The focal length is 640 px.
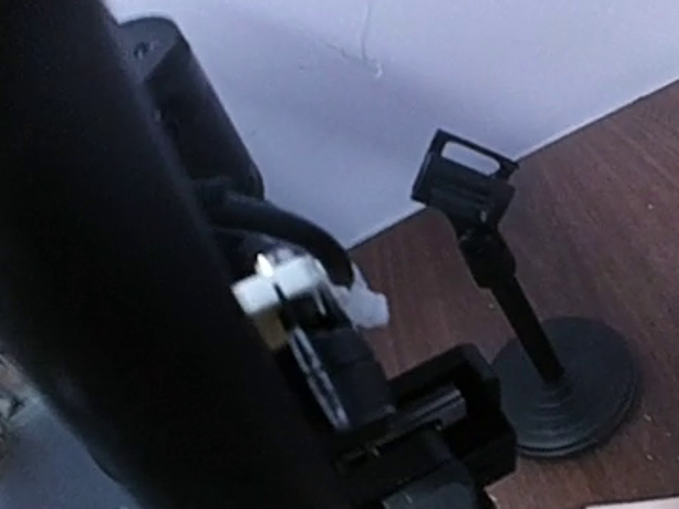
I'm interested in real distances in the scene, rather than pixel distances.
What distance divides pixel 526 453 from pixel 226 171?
1.000 feet

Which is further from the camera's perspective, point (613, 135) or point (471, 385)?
point (613, 135)

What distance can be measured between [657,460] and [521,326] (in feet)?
0.40

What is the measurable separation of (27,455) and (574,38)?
811mm

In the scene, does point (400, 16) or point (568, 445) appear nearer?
point (568, 445)

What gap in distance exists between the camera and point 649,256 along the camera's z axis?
0.45 m

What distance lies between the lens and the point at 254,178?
7.36 inches

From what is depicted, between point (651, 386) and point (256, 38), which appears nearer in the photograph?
point (651, 386)

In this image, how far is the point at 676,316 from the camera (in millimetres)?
406

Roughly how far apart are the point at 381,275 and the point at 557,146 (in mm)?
216

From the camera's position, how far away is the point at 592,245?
0.49 metres

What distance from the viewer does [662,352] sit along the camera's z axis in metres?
0.39

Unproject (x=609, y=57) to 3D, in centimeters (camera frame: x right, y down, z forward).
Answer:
(28.4, -21.5, 62.4)

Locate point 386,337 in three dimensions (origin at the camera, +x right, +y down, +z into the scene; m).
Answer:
(0.040, 0.072, 0.549)

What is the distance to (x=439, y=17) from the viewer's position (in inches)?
23.18

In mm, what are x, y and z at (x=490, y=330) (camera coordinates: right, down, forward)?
(119, 59, 493)

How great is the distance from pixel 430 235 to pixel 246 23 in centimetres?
26.8

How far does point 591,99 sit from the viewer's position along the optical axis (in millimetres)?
651

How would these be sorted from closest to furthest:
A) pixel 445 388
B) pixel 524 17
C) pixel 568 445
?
pixel 445 388, pixel 568 445, pixel 524 17

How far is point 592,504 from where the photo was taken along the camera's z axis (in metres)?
0.35

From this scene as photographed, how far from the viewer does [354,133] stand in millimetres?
652

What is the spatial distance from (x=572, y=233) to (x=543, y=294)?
0.07 meters

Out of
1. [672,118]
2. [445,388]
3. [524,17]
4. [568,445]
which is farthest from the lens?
[524,17]
